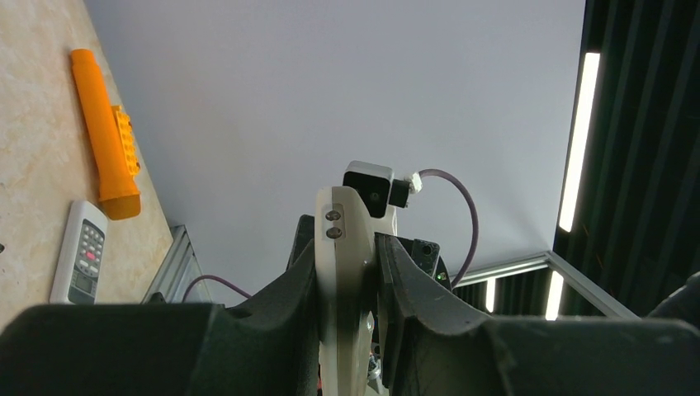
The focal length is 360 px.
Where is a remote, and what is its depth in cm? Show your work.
Location: (73, 290)
Opposite edges: (61, 250), (101, 257)
Size in the image = √((101 − 61)² + (257 − 250)²) = 41 px
True size ≈ 4.6 cm
Distance from the camera = focal length × true size / size in the image = 360 × 4.6 / 41 = 40.4 cm
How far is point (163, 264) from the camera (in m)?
0.651
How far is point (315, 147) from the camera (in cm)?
76.3
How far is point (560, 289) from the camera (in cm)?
276.8
